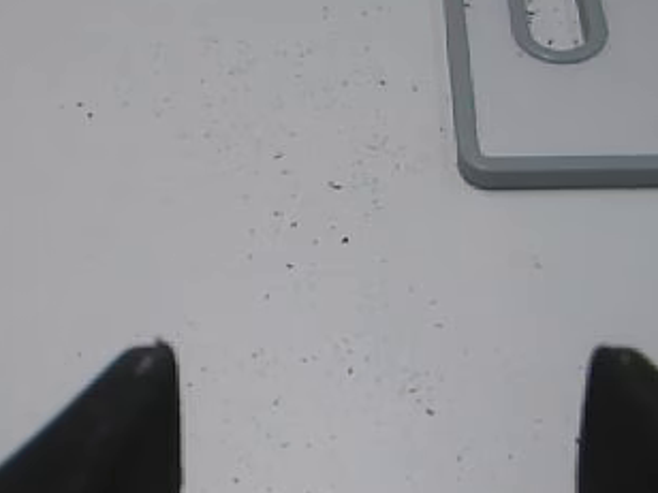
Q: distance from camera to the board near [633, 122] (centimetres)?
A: It's about 41.0 cm away.
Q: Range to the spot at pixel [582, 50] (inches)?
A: Approximately 16.9 in.
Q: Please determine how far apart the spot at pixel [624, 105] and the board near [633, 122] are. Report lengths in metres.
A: That's roughly 0.009 m.
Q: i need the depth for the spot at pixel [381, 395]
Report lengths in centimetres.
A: The spot at pixel [381, 395] sits about 35.9 cm away.
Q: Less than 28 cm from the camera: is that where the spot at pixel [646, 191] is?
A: no
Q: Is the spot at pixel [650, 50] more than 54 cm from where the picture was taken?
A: no
